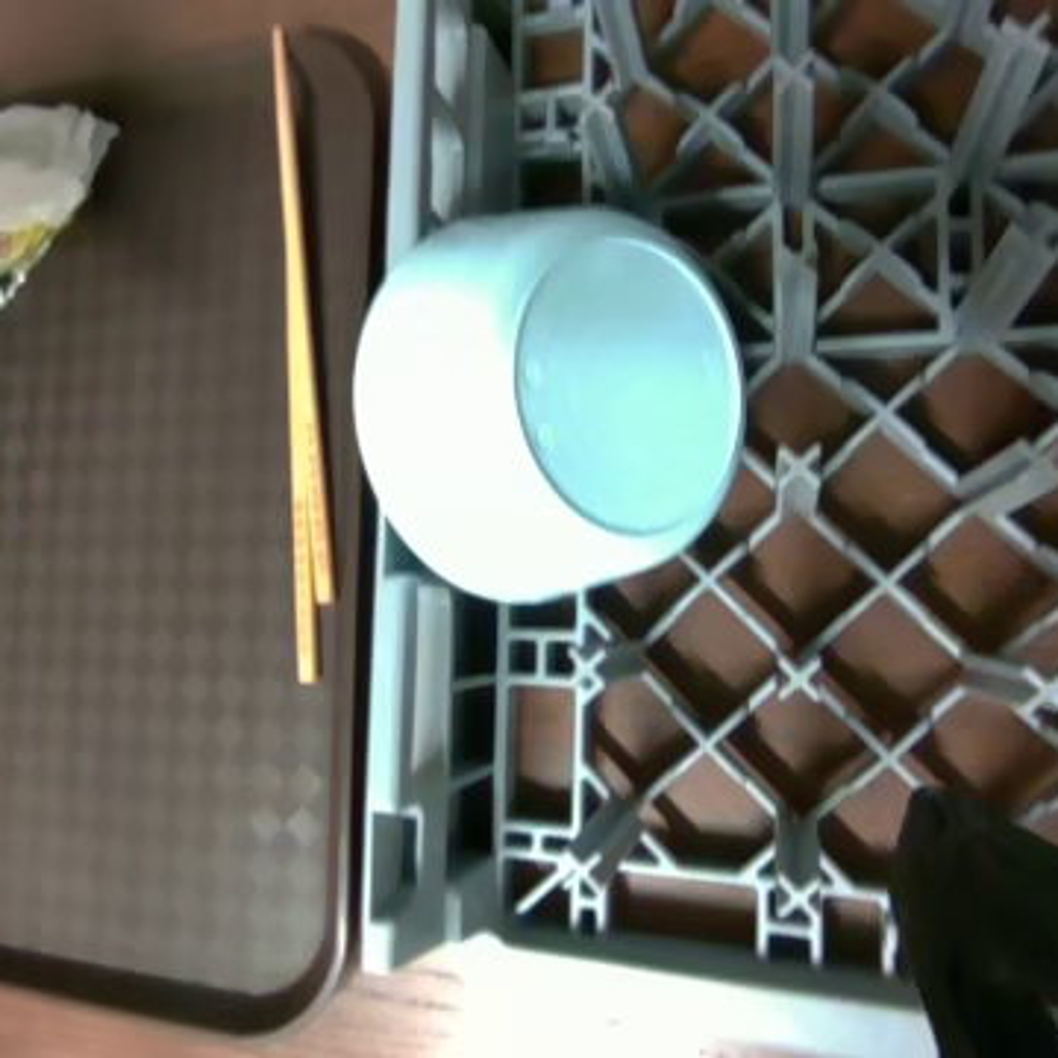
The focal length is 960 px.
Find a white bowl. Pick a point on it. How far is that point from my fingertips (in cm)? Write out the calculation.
Where the fingertips would meet: at (406, 874), depth ≈ 9.5 cm
White bowl: at (551, 377), depth ≈ 23.6 cm
Forward = object depth - fingertip depth = 23.6 - 9.5 = 14.1 cm
Right of the fingertips ≈ 3.6 cm
Down from the fingertips ≈ -7.1 cm
Total distance = sqrt(forward^2 + right^2 + down^2) = sqrt(14.1^2 + 3.6^2 + (-7.1)^2) = 16.2 cm
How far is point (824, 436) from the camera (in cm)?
31.9
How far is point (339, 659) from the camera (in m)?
0.376
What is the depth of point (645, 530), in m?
0.250
